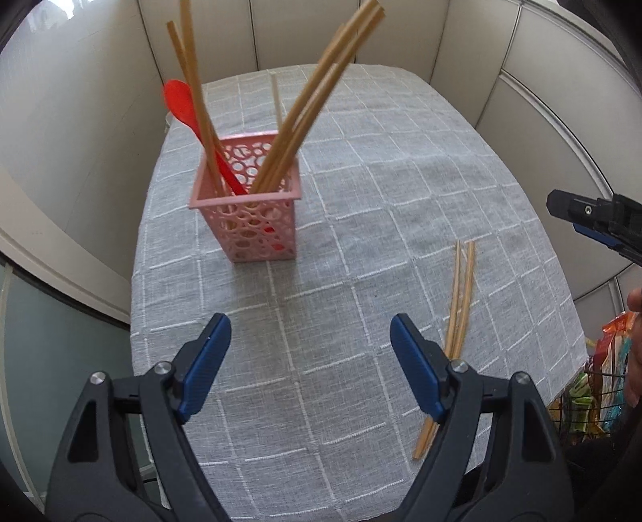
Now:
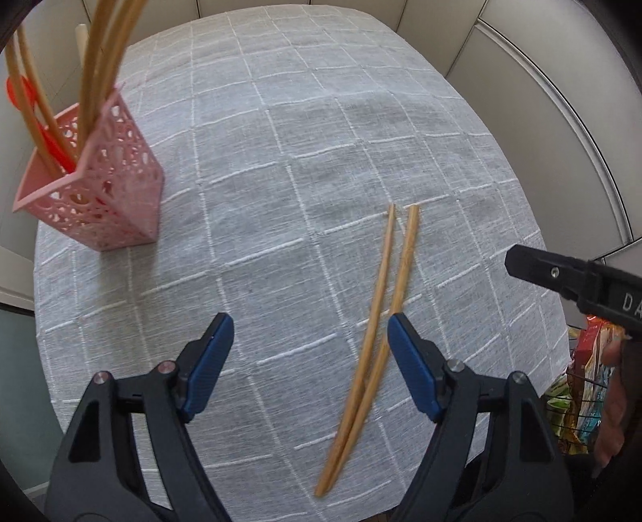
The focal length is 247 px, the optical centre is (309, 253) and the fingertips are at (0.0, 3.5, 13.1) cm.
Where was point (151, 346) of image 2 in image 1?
[292, 339]
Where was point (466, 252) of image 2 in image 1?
[505, 272]
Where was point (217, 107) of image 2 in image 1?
[325, 158]
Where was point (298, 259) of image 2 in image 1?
[405, 275]
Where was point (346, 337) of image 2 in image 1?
[437, 328]
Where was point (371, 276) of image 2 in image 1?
[449, 287]
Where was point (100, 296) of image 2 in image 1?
[236, 300]
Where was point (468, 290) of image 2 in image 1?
[507, 298]
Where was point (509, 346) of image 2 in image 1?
[539, 340]
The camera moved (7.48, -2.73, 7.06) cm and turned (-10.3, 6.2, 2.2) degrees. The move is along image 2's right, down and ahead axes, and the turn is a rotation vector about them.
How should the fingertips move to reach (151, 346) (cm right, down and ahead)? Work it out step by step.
In image 1: (292, 339)
Lens distortion: too large to triangulate
Depth by eye: about 13.6 cm
Right of the camera: about -10.9 cm
Down from the camera: about 6.4 cm
Offset = (right, down, depth) - fingertips = (-10.9, 6.4, 13.6) - (0.0, 3.5, 13.1) = (-10.9, 2.9, 0.5) cm
Would the fingertips close on that exact spot? no
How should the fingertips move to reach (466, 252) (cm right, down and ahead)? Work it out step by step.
In image 1: (505, 272)
Lens distortion: too large to triangulate
Depth by eye: about 17.8 cm
Right of the camera: about 13.1 cm
Down from the camera: about -0.1 cm
Offset = (right, down, depth) - fingertips = (13.1, -0.1, 17.8) - (0.0, 3.5, 13.1) = (13.1, -3.6, 4.7) cm
Would the fingertips close on that exact spot? no
